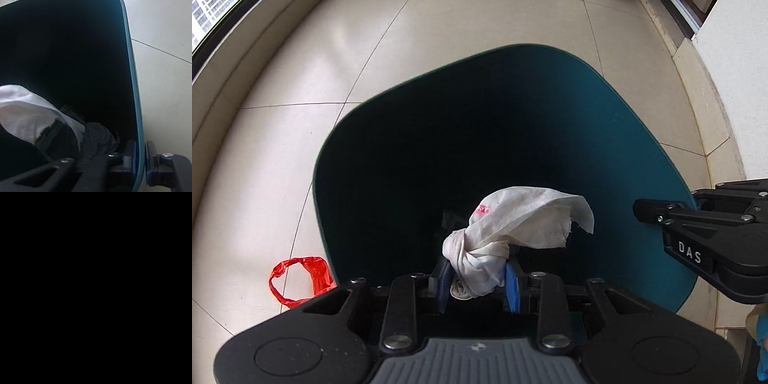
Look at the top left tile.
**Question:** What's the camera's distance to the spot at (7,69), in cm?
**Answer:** Roughly 25.7 centimetres from the viewpoint.

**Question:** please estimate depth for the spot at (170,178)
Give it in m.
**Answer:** The depth is 0.086 metres.

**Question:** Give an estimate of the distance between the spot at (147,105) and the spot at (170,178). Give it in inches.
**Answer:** My estimate is 13.4 inches.

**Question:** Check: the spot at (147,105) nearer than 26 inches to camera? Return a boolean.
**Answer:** True

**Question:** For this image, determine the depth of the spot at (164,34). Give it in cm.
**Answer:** Looks like 48.6 centimetres.

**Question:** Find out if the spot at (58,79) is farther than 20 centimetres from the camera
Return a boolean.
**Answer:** True

